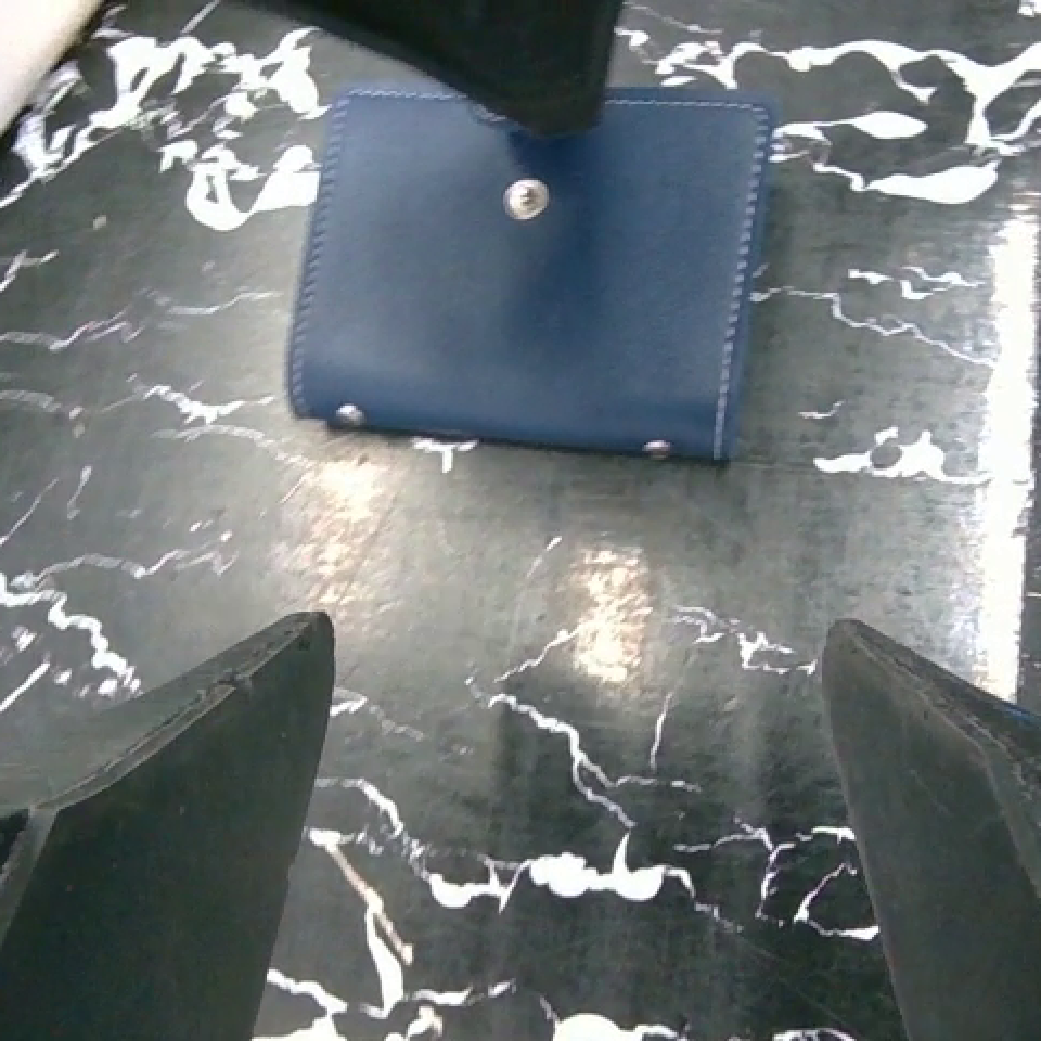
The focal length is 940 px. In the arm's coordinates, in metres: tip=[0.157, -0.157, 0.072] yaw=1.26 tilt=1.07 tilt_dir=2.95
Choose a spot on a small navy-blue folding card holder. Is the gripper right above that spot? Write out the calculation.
Small navy-blue folding card holder: pixel (525, 298)
Spot straight below the gripper: (633, 658)
Gap right in the picture ~ -0.020 m
Gap up in the picture ~ 0.078 m
Picture right, in the arm's axes = (cos(yaw), sin(yaw)) = (cos(1.26), sin(1.26)) = (0.306, 0.952)
Picture up, in the arm's axes = (-sin(yaw), cos(yaw)) = (-0.952, 0.306)
Move = gap right * picture right + gap up * picture up = -0.020 * (0.306, 0.952) + 0.078 * (-0.952, 0.306) = (-0.080, 0.005) m
New position = tip + move = (0.157, -0.157) + (-0.080, 0.005) = (0.077, -0.152) m
Length of the move = sqrt((-0.080)**2 + 0.005**2) = 0.080 m
Lined up (within 0.02 m)? 0.080 >= 0.02, so no
